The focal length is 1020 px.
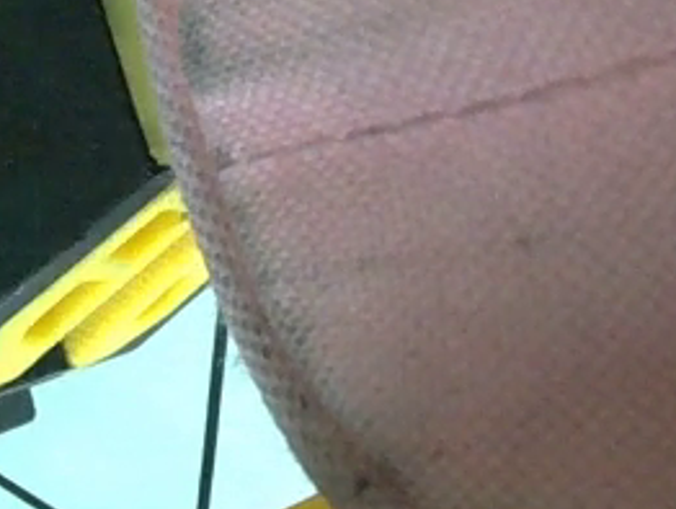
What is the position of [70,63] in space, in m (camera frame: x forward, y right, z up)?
(0.087, -0.022, 0.016)

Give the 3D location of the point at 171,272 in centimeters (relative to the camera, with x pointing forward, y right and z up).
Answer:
(13.3, -2.1, -0.2)

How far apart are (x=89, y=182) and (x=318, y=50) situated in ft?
0.103

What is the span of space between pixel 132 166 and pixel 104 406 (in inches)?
7.99

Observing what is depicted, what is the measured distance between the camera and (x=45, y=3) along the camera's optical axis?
0.285ft

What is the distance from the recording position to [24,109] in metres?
0.087

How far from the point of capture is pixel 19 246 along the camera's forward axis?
0.284ft

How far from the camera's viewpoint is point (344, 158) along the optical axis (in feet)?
0.206

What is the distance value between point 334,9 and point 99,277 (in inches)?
2.07

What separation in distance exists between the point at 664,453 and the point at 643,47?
0.84 inches

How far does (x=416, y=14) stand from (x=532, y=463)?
2.6 centimetres

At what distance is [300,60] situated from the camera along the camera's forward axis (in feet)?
0.207

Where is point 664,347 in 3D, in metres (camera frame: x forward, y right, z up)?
(0.053, 0.017, -0.005)

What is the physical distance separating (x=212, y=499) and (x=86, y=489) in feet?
0.154

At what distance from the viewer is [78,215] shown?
86mm

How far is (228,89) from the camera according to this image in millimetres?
66

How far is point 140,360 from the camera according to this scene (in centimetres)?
26.6

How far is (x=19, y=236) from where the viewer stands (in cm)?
8.7
